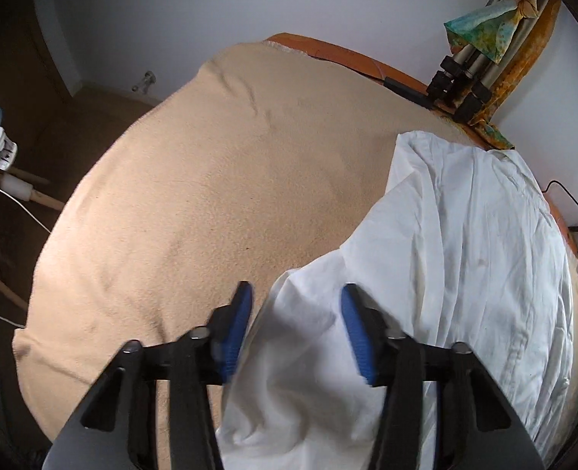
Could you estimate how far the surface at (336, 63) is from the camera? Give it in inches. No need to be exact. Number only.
10

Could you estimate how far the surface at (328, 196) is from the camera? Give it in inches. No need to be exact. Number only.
7

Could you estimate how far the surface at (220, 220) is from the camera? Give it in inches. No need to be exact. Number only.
6

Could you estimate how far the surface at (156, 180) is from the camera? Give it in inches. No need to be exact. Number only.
7

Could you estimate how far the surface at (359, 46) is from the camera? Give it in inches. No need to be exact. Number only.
11

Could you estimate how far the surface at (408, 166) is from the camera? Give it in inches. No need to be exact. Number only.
7

